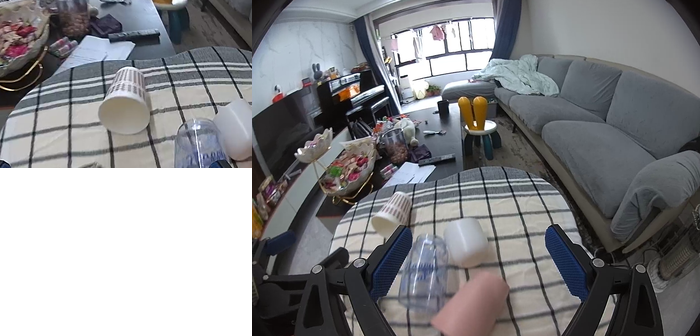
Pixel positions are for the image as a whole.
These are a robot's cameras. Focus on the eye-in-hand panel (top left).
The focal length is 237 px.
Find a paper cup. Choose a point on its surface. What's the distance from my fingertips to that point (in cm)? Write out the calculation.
Where the fingertips would meet: pixel (109, 156), depth ~ 13.1 cm
Paper cup: pixel (126, 103), depth ~ 32.5 cm
Ahead = object depth - fingertip depth = 32.5 - 13.1 = 19.4 cm
Right of the fingertips ~ 2.3 cm
Down from the fingertips ~ -2.3 cm
Distance = sqrt(ahead**2 + right**2 + down**2) = sqrt(19.4**2 + 2.3**2 + (-2.3)**2) = 19.7 cm
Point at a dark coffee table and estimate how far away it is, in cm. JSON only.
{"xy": [135, 18], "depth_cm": 83.3}
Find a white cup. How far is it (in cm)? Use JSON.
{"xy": [241, 128], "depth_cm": 28.1}
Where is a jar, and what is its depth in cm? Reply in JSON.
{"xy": [72, 12], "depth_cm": 72.7}
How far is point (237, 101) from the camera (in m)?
0.302
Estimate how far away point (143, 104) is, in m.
0.323
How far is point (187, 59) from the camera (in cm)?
47.7
